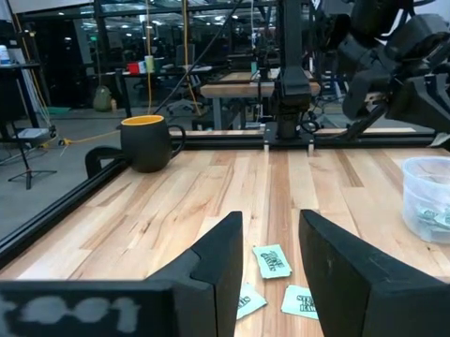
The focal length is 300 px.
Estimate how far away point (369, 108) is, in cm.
38.4
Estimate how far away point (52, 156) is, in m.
3.337
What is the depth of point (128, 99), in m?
3.759
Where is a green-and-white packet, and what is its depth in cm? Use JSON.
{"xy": [272, 260], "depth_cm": 36.3}
